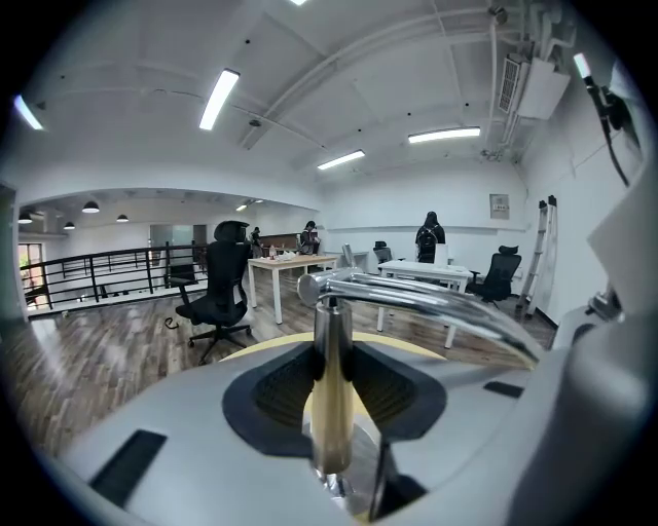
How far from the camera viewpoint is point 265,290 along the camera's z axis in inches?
122.35

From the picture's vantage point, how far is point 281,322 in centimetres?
183.9

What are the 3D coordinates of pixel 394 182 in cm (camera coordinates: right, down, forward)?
(168.5, -221.5, 371.8)

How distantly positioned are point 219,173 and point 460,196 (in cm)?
547.4

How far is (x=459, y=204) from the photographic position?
282.9 centimetres

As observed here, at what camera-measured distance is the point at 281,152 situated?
11.309 ft

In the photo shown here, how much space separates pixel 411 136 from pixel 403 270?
2386 millimetres

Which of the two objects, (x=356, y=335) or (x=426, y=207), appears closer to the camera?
(x=356, y=335)

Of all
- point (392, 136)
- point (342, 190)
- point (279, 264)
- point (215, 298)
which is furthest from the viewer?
point (342, 190)

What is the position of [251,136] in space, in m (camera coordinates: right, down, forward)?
(-1.770, -2.848, 2.620)

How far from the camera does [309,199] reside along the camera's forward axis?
481.6 centimetres

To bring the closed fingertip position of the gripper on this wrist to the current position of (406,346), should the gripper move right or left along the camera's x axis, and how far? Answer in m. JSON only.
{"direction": "right", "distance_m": 0.195}

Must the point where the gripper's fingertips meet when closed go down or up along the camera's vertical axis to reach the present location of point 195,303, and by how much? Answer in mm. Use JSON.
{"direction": "down", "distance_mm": 279}

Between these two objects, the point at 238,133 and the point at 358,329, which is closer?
the point at 358,329

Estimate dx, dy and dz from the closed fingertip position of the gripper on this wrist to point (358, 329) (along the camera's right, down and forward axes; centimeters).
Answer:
(31.2, 72.2, 164.9)

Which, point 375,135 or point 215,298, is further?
point 375,135

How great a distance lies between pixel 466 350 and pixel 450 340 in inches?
8.49

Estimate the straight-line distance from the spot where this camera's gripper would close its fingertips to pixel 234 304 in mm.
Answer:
1348

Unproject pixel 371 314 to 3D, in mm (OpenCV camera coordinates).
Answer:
(577, 726, 2133)

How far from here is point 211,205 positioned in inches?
194.36

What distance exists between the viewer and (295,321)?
1.92m

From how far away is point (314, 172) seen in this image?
4411 millimetres

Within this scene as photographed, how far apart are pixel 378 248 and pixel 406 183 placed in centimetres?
186.9

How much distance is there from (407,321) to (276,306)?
1716 millimetres

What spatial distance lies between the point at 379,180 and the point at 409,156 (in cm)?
103.2

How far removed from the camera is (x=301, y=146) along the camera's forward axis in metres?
3.24

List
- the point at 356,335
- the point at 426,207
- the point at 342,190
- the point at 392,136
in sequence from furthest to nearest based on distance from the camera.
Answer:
the point at 342,190 → the point at 426,207 → the point at 392,136 → the point at 356,335
